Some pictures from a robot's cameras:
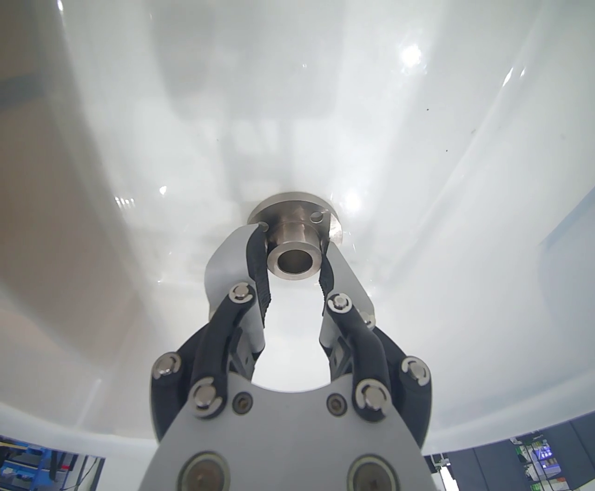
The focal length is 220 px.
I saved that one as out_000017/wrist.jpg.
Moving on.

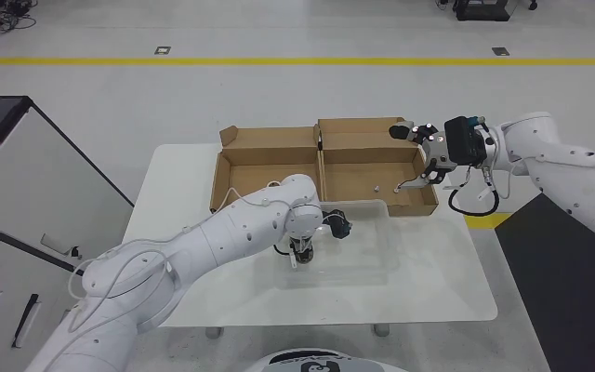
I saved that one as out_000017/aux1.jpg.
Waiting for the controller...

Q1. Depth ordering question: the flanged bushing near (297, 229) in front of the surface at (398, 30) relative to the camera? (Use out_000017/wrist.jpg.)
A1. No

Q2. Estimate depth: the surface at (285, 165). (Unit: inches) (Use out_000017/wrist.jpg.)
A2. Roughly 4.1 in

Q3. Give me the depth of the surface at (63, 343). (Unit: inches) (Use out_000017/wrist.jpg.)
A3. Roughly 3.7 in

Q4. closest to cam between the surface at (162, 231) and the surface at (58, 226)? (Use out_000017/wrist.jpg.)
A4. The surface at (58, 226)

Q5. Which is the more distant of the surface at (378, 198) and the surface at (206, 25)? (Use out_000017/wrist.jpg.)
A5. The surface at (378, 198)

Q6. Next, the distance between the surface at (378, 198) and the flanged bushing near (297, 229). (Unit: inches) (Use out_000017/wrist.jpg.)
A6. Roughly 1.8 in

